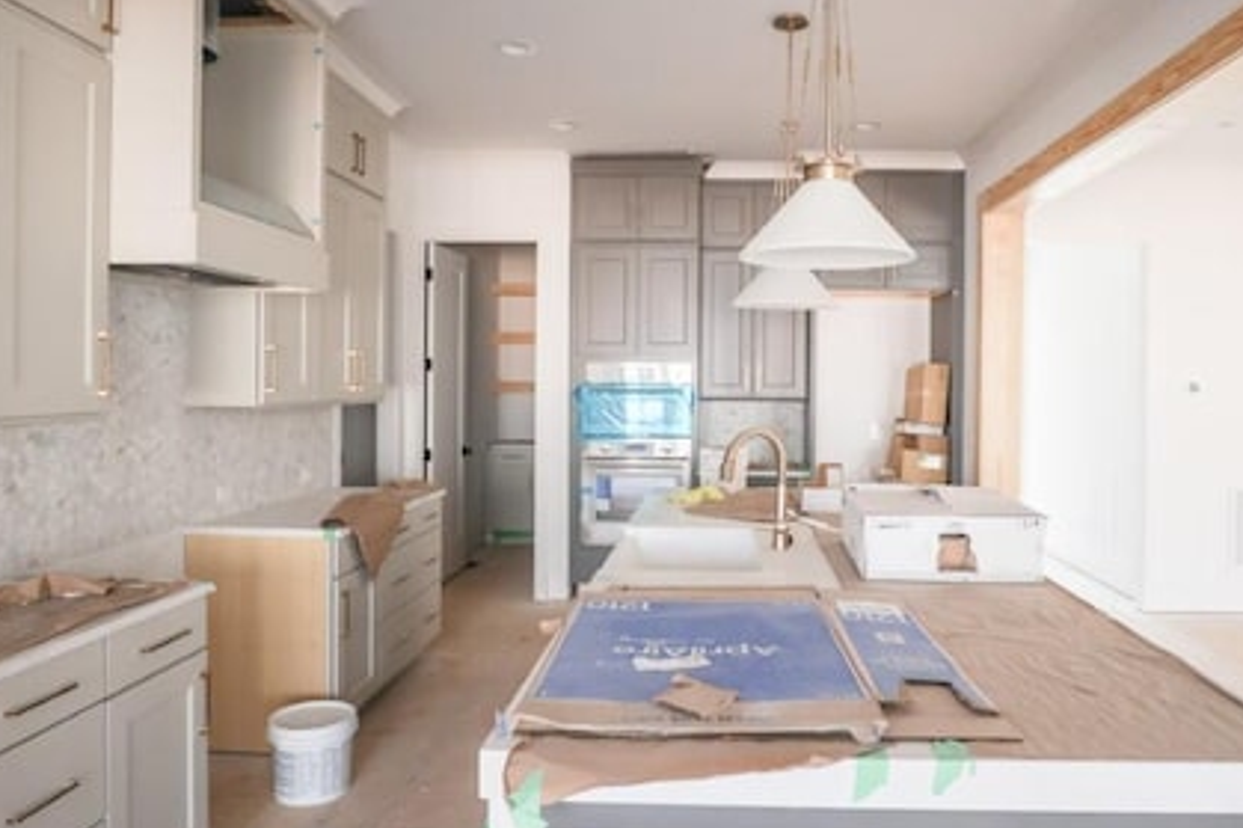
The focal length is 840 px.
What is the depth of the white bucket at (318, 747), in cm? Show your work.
Endpoints: (312, 700), (312, 807)
Real size ≈ 36.2 cm
Apparent size = 807 − 700 = 107 px
Depth = focal length × real size ÷ apparent size = 840 × 36.2 ÷ 107 = 284.2 cm
